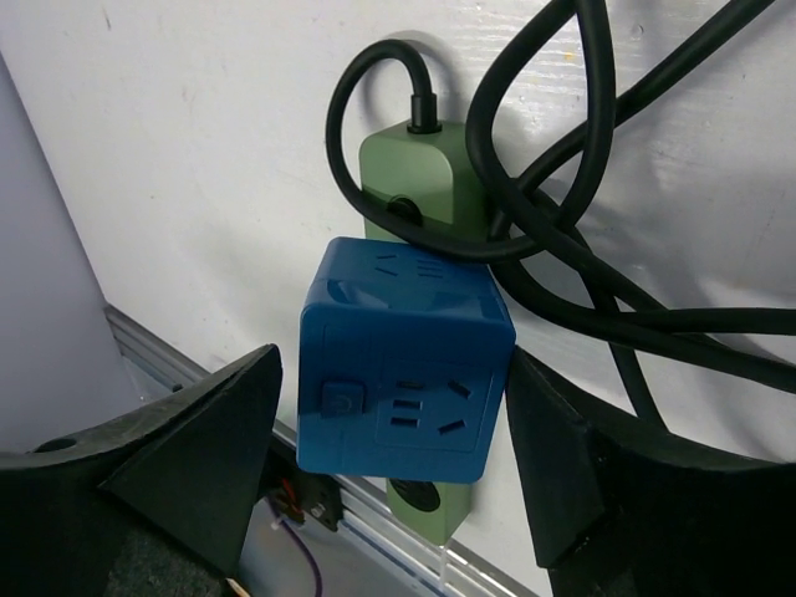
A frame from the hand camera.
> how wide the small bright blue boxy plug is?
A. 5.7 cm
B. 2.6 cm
A.
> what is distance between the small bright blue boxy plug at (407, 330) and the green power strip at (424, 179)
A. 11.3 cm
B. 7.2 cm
B.
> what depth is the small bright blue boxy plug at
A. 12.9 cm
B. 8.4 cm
A.
